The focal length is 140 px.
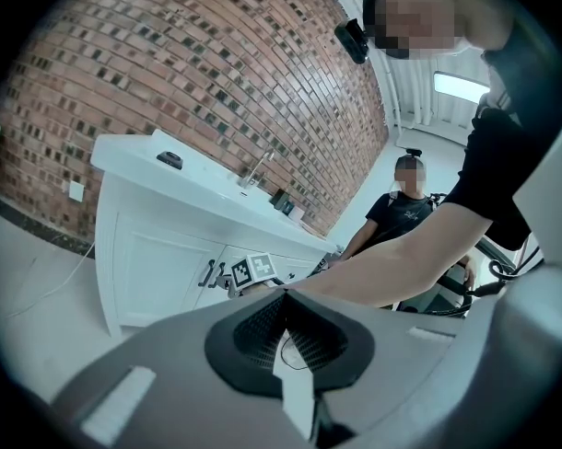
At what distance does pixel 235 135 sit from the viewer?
632mm

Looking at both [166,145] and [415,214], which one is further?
[415,214]

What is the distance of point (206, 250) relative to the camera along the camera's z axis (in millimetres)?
374

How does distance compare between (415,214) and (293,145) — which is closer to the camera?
(415,214)

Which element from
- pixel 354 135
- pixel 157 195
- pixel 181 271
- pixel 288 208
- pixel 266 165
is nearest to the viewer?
pixel 157 195

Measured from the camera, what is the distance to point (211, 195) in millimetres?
263

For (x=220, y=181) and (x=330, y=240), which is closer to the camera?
(x=220, y=181)

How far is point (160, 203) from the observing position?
0.25m

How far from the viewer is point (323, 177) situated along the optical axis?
1170mm

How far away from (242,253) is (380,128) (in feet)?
6.62

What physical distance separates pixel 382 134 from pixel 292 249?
77.68 inches

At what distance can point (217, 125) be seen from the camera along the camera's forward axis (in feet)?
1.84

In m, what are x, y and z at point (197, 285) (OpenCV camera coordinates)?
(-0.284, 0.209, 0.415)

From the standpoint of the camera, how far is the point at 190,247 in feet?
1.11

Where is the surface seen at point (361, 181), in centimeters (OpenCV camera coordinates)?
(105.5, -56.4, 162.4)

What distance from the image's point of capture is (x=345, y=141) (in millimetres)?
1076

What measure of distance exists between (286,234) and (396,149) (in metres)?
2.10

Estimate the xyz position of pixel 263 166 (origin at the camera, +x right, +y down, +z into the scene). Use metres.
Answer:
(-0.112, -0.355, 0.818)

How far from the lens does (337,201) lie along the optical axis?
1.52 metres

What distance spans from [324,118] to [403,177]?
685mm

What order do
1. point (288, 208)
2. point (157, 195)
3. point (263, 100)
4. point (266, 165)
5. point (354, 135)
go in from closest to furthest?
1. point (157, 195)
2. point (263, 100)
3. point (266, 165)
4. point (288, 208)
5. point (354, 135)

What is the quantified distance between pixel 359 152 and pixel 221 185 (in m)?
1.45

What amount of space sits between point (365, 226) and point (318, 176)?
57.4 centimetres
